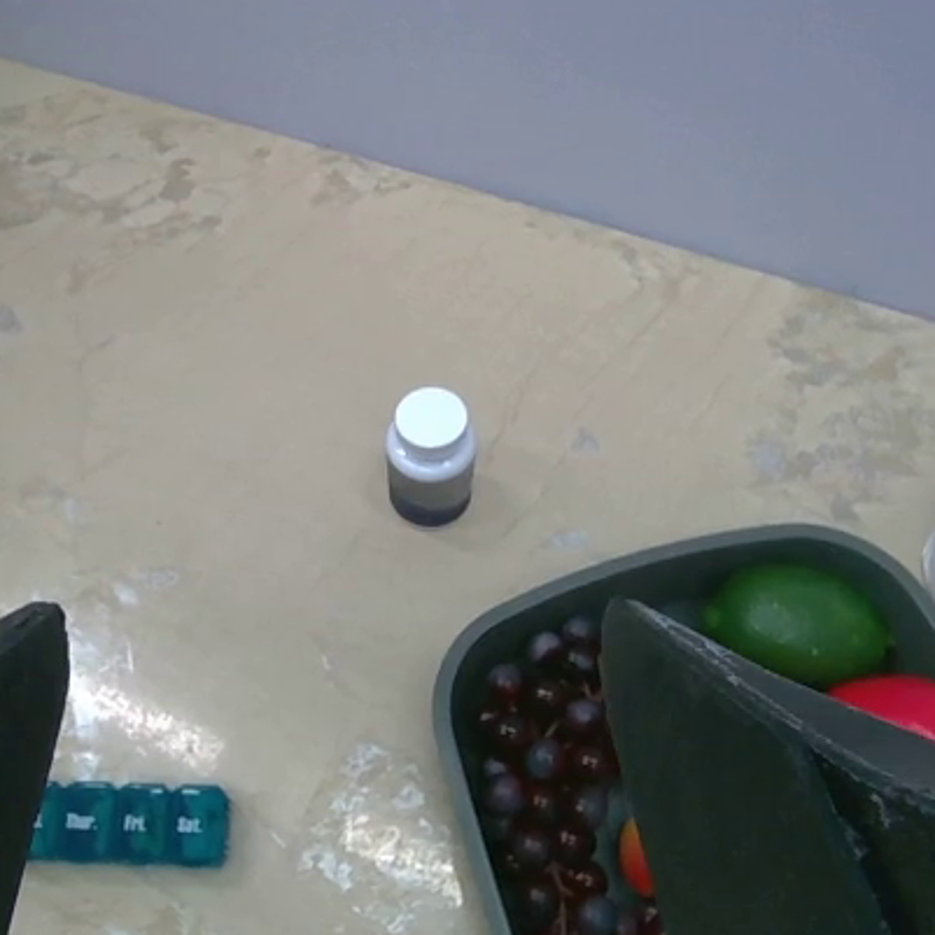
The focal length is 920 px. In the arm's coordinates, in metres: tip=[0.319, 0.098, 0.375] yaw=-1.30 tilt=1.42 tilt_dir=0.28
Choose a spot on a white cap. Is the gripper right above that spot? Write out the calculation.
White cap: pixel (432, 413)
Spot straight below the gripper: (401, 917)
Offset right in the picture ≈ 0.027 m
Offset up in the picture ≈ 0.236 m
Picture right, in the arm's axes = (cos(yaw), sin(yaw)) = (cos(-1.30), sin(-1.30)) = (0.267, -0.964)
Picture up, in the arm's axes = (-sin(yaw), cos(yaw)) = (0.964, 0.267)
Move = offset right × picture right + offset up × picture up = 0.027 × (0.267, -0.964) + 0.236 × (0.964, 0.267) = (0.235, 0.037) m
New position = tip + move = (0.319, 0.098) + (0.235, 0.037) = (0.554, 0.135) m
Length of the move = √(0.235² + 0.037²) = 0.238 m
Lined up (within 0.02 m)? 0.238 ≥ 0.02, so no
